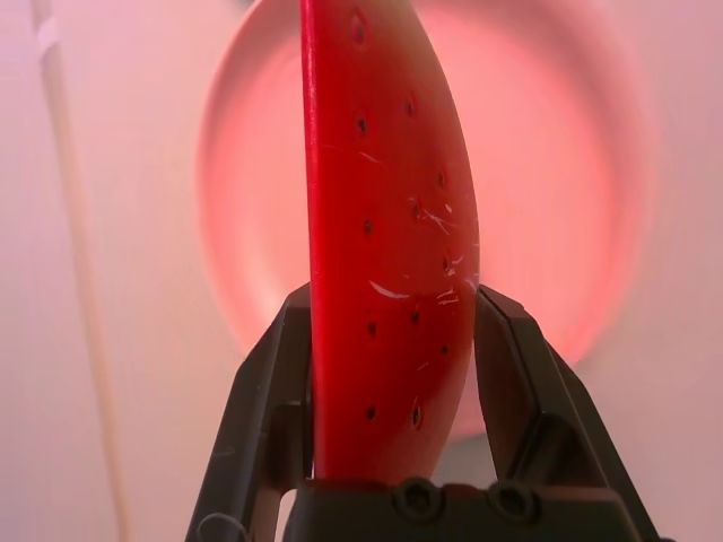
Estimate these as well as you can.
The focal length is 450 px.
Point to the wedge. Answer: (384, 250)
